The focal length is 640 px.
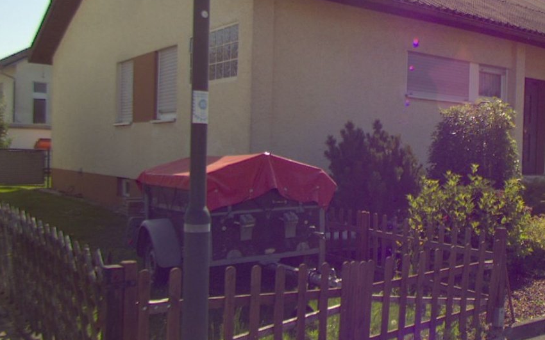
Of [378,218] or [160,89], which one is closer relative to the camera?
[378,218]

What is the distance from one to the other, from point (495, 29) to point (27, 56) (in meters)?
13.5

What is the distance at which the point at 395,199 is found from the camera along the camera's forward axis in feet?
26.1

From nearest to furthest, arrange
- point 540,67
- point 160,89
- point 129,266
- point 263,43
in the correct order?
point 129,266
point 263,43
point 160,89
point 540,67

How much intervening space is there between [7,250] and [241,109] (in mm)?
3392

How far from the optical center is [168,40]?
11.8m

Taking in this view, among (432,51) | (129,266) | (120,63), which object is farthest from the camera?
(120,63)

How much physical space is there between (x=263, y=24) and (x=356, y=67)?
1787 millimetres

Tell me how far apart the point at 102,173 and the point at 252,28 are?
715 cm

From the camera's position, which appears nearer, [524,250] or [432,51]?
[524,250]

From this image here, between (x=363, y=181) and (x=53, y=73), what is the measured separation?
13496 millimetres

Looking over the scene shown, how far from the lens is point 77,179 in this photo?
16.9 metres

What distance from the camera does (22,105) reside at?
46.1 m

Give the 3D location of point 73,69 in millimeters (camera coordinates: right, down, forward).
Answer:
(-4900, -2447, 17322)

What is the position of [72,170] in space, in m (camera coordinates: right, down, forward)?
(-4.94, 0.02, 17.37)

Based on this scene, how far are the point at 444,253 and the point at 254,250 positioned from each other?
176 cm

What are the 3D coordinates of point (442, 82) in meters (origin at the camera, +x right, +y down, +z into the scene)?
(3.07, -1.54, 11.24)

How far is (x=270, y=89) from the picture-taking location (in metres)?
9.29

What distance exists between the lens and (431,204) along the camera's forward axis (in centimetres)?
679

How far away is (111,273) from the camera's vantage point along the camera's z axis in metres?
7.00

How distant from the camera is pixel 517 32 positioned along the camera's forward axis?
36.5 feet

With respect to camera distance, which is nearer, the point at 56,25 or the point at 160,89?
the point at 160,89

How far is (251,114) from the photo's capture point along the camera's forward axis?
9185 mm
